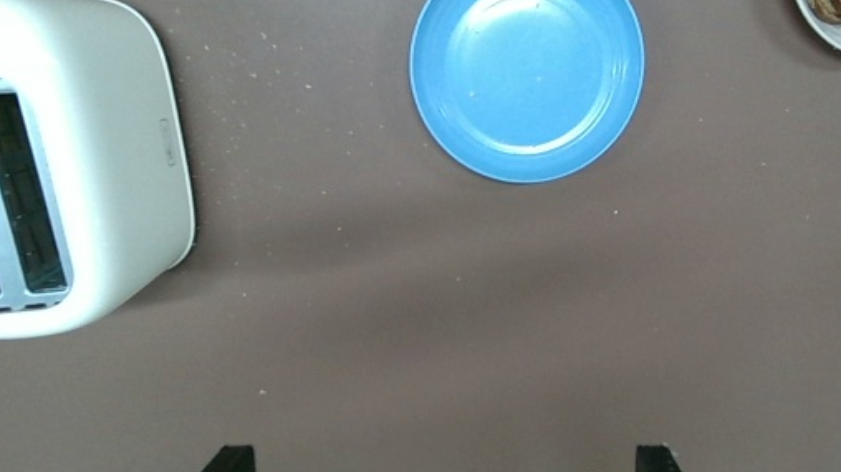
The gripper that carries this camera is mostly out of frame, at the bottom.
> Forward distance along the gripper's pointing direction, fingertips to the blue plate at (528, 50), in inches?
~15.9 inches
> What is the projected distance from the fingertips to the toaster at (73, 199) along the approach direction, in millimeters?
~240 millimeters
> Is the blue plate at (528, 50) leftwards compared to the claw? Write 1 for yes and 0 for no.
0
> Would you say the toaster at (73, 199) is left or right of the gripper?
left
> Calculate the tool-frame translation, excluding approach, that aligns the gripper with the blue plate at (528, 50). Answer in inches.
right by 1.7 inches / up by 6.7 inches
